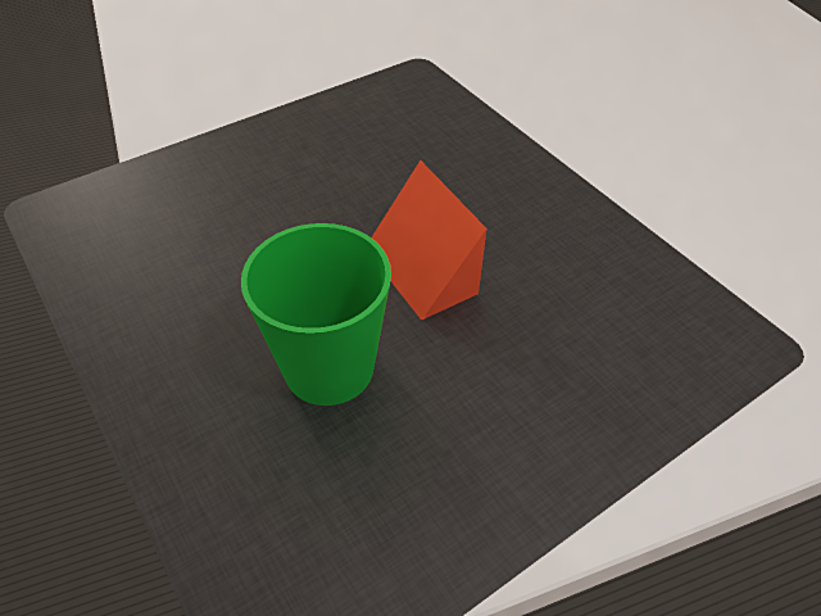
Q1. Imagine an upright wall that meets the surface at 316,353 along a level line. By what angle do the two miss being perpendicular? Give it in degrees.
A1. Roughly 82 deg

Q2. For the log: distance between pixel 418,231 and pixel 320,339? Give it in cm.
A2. Roughly 14.3 cm

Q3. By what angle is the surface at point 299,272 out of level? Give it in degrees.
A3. Roughly 82 deg

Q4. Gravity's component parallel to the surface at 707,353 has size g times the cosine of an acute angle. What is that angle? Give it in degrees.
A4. Roughly 90 deg

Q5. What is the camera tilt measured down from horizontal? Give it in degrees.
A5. Roughly 50 deg

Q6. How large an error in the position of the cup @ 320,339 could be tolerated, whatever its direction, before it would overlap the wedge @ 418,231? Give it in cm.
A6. Roughly 4.1 cm

